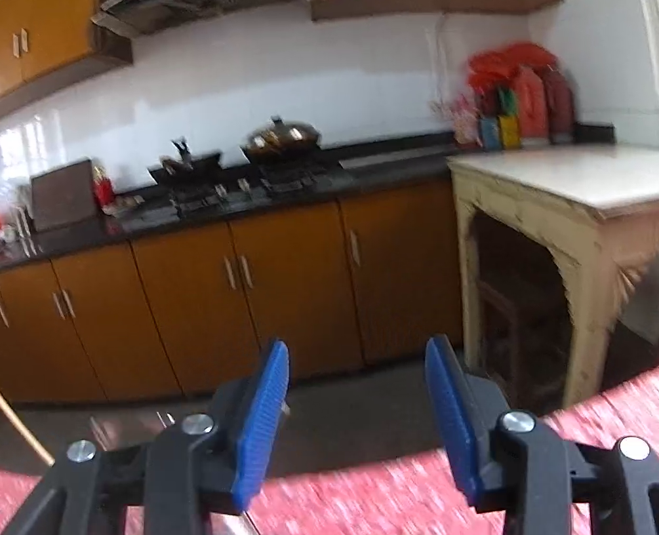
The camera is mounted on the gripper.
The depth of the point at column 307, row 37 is 157.0 cm.
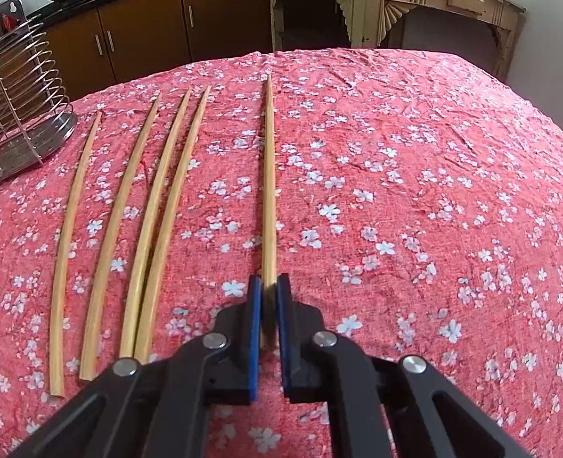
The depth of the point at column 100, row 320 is 11.3 cm.
